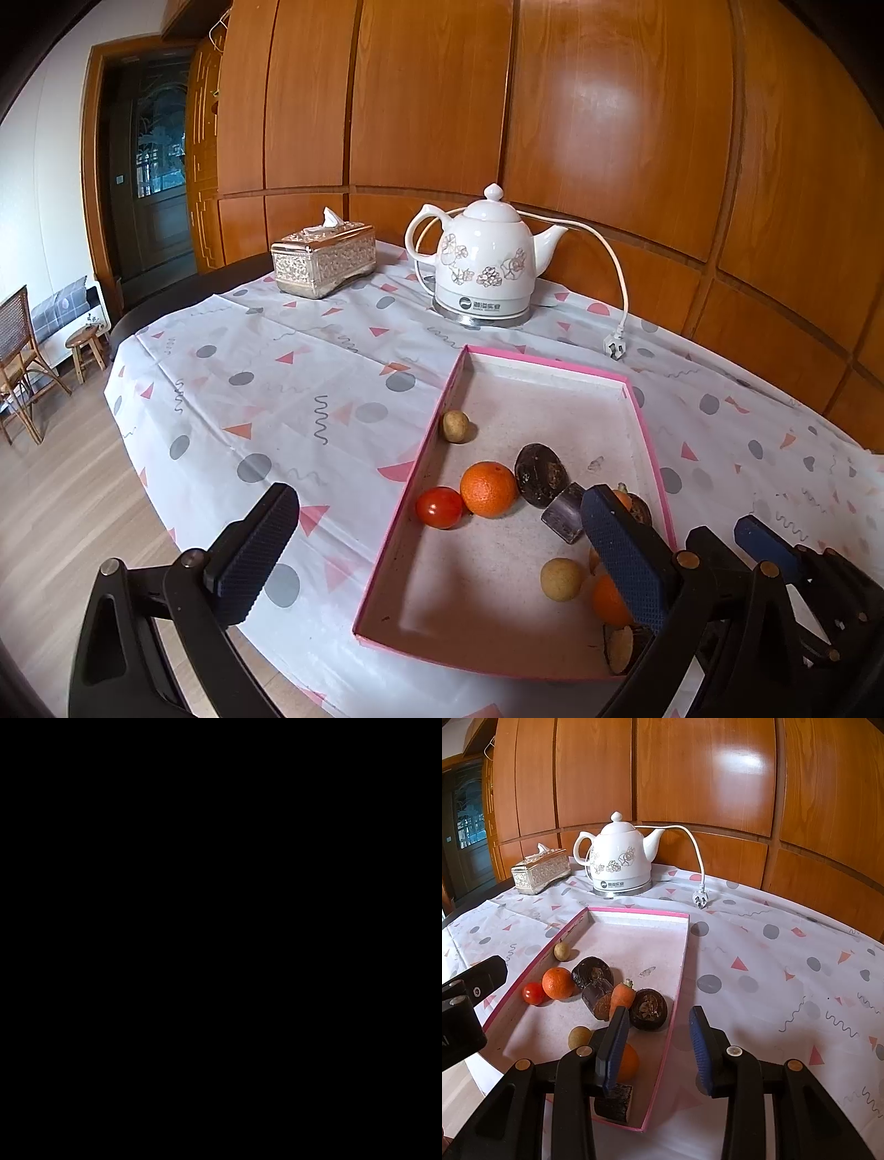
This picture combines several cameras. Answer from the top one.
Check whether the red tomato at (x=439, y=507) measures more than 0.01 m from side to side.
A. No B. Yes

B. Yes

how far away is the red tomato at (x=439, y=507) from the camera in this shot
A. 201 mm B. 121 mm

A. 201 mm

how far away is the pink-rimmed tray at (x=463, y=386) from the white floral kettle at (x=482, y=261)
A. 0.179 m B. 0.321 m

A. 0.179 m

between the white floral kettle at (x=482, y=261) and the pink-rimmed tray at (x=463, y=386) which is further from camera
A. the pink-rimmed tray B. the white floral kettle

B. the white floral kettle

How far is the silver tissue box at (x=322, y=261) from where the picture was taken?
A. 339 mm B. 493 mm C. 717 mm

B. 493 mm

